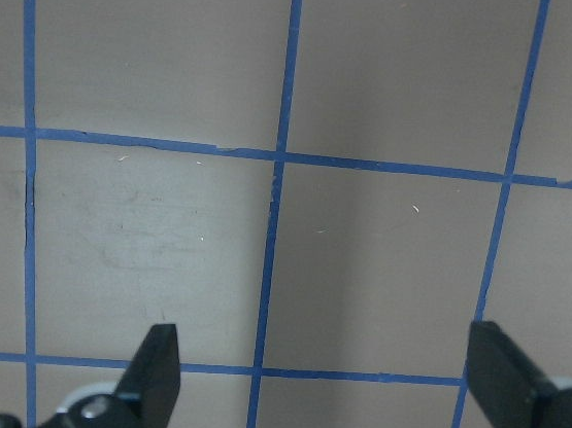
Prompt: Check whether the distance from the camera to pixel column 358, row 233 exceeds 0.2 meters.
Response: Yes

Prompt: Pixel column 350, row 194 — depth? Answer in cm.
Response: ~49.7 centimeters

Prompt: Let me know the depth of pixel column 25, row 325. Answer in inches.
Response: ~19.7 inches

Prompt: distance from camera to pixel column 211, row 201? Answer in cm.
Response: ~48.8 centimeters

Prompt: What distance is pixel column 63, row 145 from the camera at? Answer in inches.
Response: ~18.3 inches

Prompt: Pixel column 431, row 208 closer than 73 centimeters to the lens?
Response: Yes

